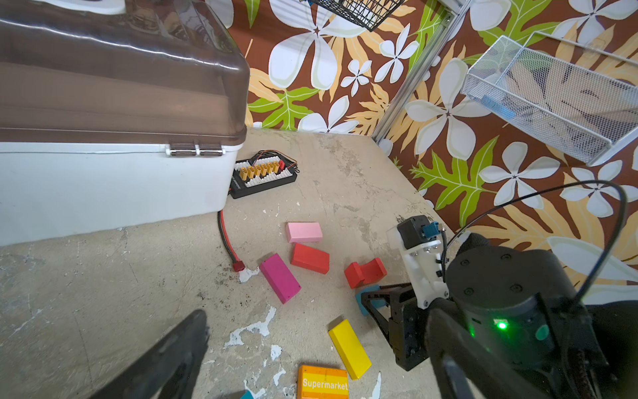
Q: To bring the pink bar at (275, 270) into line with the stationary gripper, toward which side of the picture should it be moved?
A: right
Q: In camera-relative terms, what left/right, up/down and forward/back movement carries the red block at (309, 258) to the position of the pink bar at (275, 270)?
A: left: 4.6 centimetres; down: 0.7 centimetres; back: 3.4 centimetres
